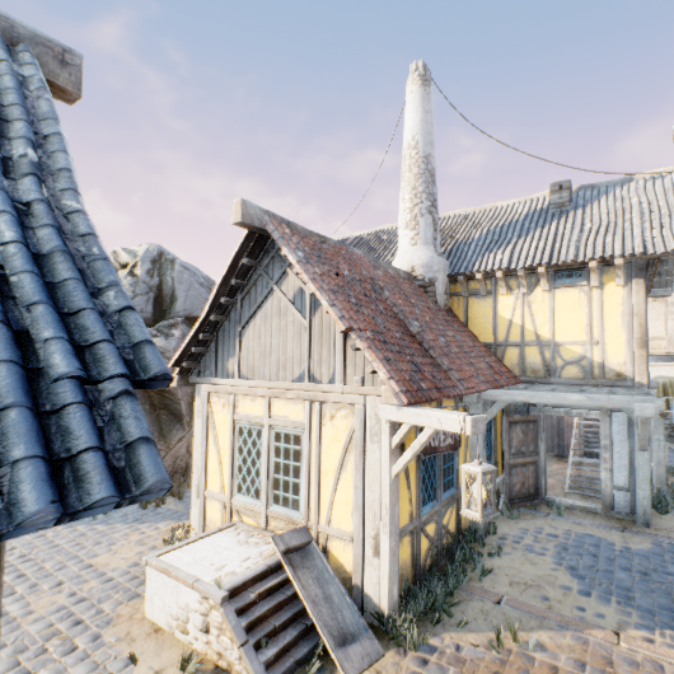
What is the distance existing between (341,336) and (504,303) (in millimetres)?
6578

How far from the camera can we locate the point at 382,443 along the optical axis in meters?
5.44

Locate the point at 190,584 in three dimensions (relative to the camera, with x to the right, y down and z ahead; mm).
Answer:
(-1774, 3005, 5025)

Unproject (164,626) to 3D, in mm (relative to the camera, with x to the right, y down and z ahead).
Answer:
(-2210, 3729, 5344)

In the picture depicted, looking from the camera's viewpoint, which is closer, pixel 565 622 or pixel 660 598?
pixel 565 622

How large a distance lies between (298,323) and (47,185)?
425 cm

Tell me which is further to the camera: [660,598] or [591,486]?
[591,486]

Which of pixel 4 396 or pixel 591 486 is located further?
pixel 591 486

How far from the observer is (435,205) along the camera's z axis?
11396 millimetres

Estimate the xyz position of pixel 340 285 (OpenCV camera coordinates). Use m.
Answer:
(0.07, -0.84, 6.61)

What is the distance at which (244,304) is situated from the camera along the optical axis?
23.8 feet

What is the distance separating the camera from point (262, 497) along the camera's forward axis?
6.70m

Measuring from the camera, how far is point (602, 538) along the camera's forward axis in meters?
7.92

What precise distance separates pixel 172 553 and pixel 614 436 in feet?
30.7

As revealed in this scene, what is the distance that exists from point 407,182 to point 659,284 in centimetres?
955

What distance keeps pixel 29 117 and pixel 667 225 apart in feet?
37.2

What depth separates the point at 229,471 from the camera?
7.15 m

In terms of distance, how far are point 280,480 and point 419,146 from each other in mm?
9623

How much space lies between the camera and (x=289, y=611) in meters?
5.06

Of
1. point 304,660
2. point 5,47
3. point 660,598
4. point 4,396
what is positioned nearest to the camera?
point 4,396

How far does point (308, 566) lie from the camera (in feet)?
18.4

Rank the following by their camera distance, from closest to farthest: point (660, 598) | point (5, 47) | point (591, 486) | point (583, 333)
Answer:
point (5, 47) < point (660, 598) < point (583, 333) < point (591, 486)

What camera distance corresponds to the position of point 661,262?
1288 cm
